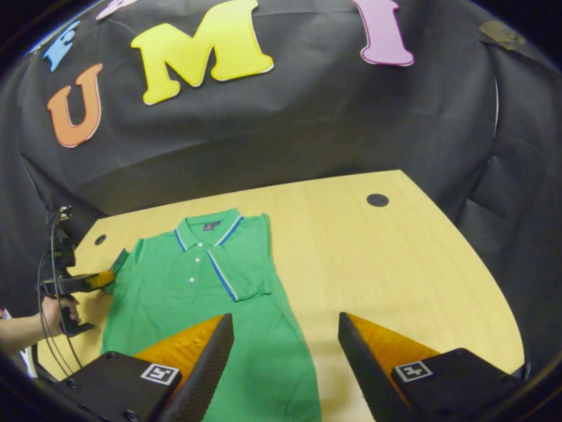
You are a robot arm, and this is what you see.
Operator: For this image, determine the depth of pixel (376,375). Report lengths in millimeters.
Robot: 65
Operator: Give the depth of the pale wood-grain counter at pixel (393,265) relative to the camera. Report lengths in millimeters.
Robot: 338
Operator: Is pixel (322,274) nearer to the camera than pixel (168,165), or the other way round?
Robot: pixel (322,274)
